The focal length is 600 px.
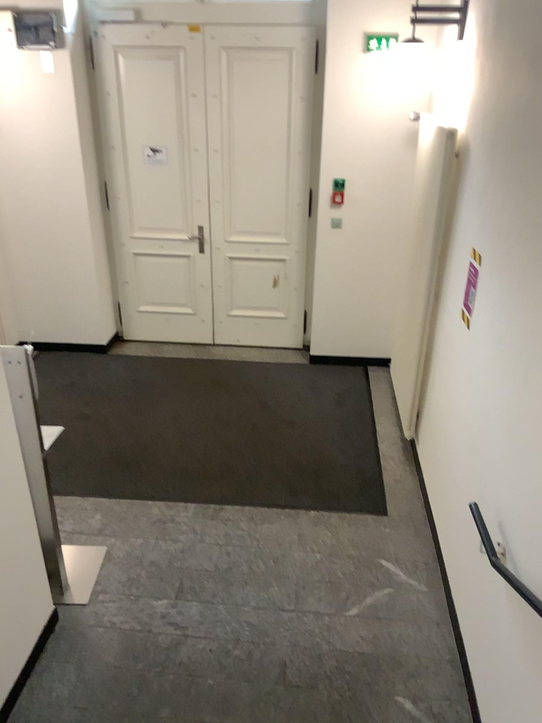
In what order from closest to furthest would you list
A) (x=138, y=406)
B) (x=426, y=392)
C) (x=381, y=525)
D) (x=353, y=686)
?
1. (x=353, y=686)
2. (x=381, y=525)
3. (x=426, y=392)
4. (x=138, y=406)

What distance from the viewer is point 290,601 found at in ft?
10.0

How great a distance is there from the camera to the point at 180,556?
3330mm

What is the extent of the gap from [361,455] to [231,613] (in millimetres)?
1604

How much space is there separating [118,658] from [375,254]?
11.5 feet

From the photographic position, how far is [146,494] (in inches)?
150

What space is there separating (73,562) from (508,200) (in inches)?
108

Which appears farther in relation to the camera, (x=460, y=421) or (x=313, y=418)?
(x=313, y=418)

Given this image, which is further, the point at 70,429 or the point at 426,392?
the point at 70,429

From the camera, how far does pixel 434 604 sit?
3053 mm

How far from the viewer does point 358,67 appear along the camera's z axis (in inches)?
175

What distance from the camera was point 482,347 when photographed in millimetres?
2660

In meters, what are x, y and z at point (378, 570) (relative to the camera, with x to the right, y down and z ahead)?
(0.59, 1.18, 3.25)

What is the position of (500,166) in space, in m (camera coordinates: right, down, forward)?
(0.99, -0.81, 2.58)

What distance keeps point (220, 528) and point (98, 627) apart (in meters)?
0.89

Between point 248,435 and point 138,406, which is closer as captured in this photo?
point 248,435

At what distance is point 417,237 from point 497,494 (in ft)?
7.72

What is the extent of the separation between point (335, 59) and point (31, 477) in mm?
3760

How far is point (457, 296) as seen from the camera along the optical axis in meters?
3.30

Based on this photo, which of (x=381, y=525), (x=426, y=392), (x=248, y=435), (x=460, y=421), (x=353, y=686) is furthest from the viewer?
(x=248, y=435)

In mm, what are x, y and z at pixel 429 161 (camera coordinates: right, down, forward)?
(1044, -1262, 3918)

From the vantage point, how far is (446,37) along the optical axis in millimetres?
3395

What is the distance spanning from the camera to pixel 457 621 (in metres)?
2.84
